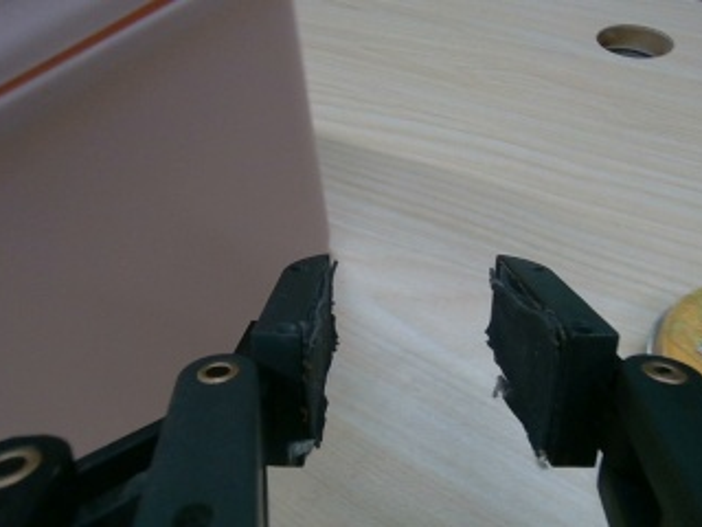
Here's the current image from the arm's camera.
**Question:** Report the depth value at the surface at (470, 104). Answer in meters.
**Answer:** 0.287 meters.

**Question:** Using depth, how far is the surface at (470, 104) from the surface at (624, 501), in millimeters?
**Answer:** 261 millimeters.

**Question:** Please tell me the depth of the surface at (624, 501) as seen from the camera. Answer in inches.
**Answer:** 2.5 inches.

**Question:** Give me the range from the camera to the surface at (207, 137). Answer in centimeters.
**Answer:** 12.6 centimeters.

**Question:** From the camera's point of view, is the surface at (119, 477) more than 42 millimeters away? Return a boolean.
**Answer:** True

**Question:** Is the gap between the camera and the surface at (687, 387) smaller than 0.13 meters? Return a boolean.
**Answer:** True

